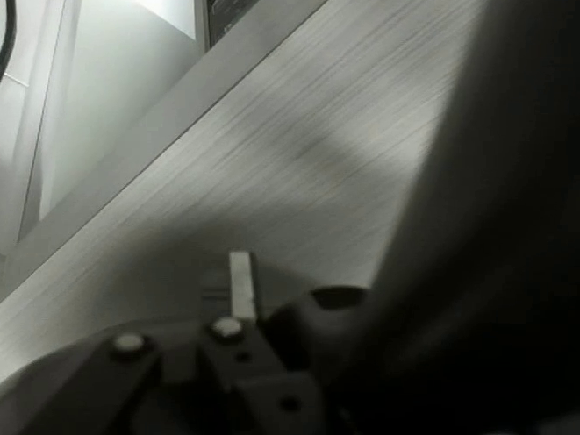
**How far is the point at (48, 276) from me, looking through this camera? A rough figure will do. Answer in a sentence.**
The range from the camera to the point at (48, 276) is 35 centimeters.

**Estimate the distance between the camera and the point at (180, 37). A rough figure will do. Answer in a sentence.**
In this image, the depth of the point at (180, 37) is roughly 75 centimeters.

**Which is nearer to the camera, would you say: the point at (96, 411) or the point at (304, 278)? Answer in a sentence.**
Of the point at (96, 411) and the point at (304, 278), the shallower in depth is the point at (96, 411).

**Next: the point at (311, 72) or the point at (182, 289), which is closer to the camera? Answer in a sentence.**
Depth-wise, of the point at (311, 72) and the point at (182, 289), the nearer is the point at (311, 72).

